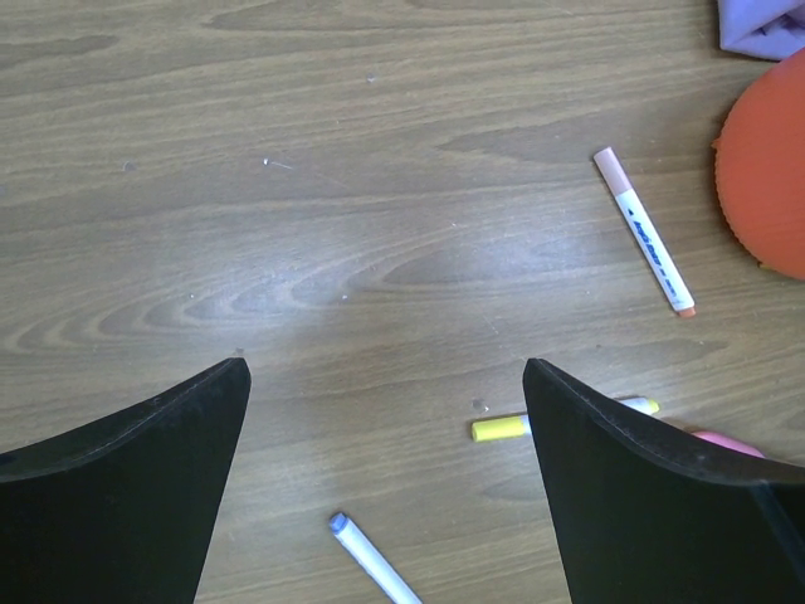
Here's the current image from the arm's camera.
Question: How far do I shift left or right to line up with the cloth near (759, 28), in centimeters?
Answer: 23.8 cm right.

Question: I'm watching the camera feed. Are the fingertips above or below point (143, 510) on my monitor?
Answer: In the photo, the fingertips are above point (143, 510).

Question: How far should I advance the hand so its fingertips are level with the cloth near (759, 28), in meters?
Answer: 0.264 m from the fingertips.

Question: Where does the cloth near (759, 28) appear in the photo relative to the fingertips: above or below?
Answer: In the photo, the cloth near (759, 28) is above the fingertips.

